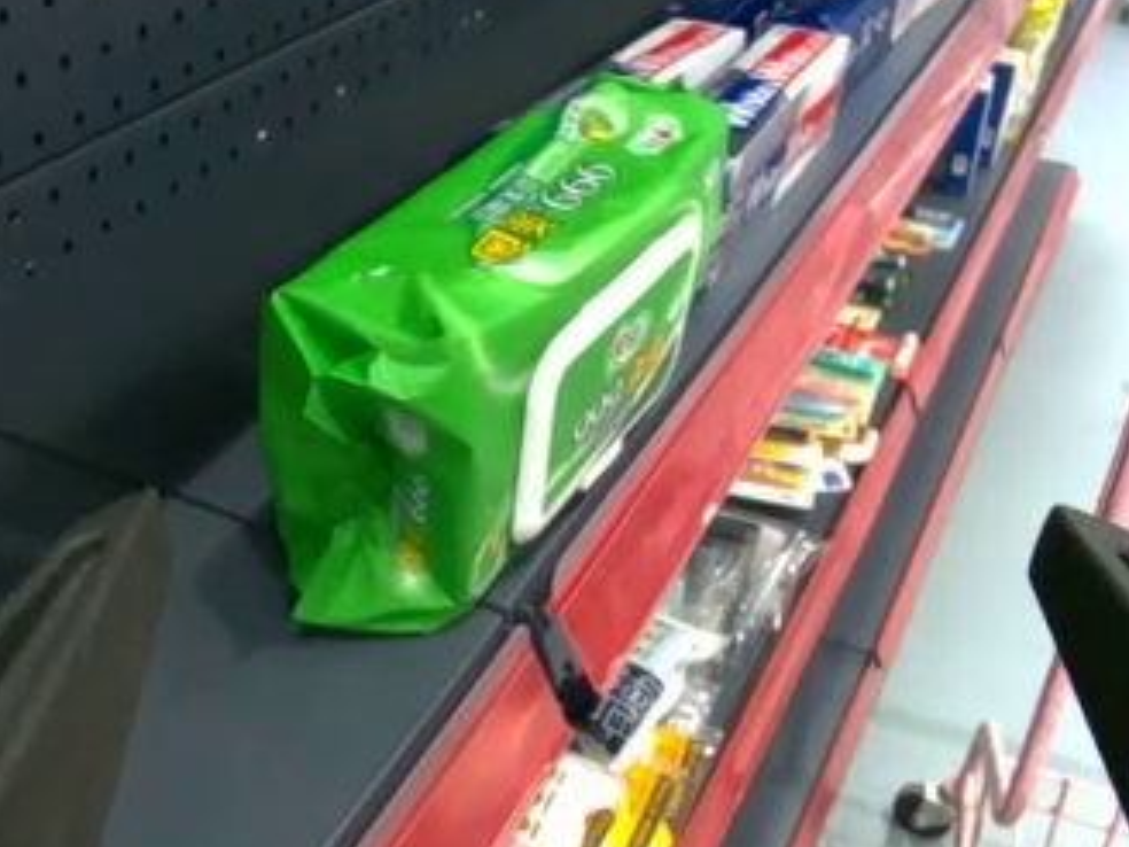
Question: 2 inches: is the green wipes pack wider than that? Write 1 for yes and 0 for no.
Answer: 1

Question: longest dimension the green wipes pack
Give it in inches. Reply in plain English.
Answer: 8.3 inches end to end.

Question: i need the depth for the green wipes pack
Give it in inches. Reply in plain English.
Answer: 11.8 inches from the camera.

